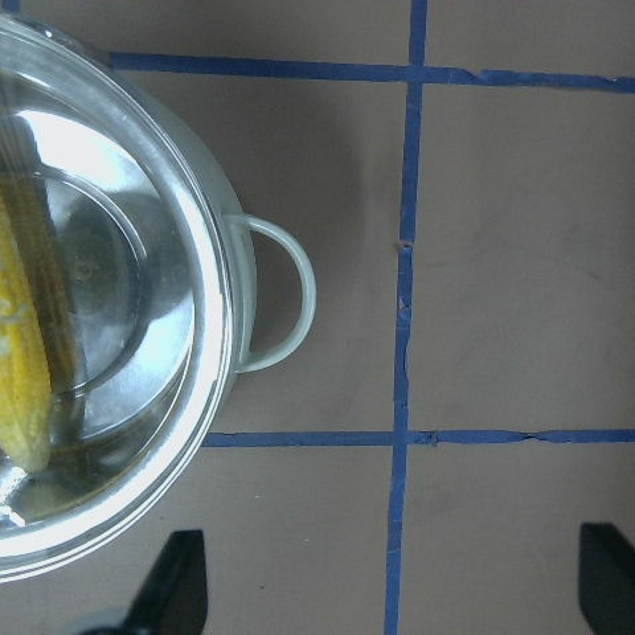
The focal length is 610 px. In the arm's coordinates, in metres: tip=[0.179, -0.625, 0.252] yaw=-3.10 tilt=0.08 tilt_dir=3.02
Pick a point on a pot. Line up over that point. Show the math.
Pot: pixel (126, 225)
Where the gripper would land: (331, 367)
Error right in the image ≈ -0.115 m
Error up in the image ≈ 0.091 m
Image right, in the arm's axes = (cos(yaw), sin(yaw)) = (cos(-3.10), sin(-3.10)) = (-0.999, -0.042)
Image up, in the arm's axes = (-sin(yaw), cos(yaw)) = (0.042, -0.999)
Move = error right · image right + error up · image up = -0.115 · (-0.999, -0.042) + 0.091 · (0.042, -0.999) = (0.119, -0.086) m
Goal = tip + move = (0.179, -0.625) + (0.119, -0.086) = (0.298, -0.711) m
Distance to move = √(0.119² + (-0.086)²) = 0.147 m
Lined up before moving (within 0.02 m)? 0.147 ≥ 0.02, so no
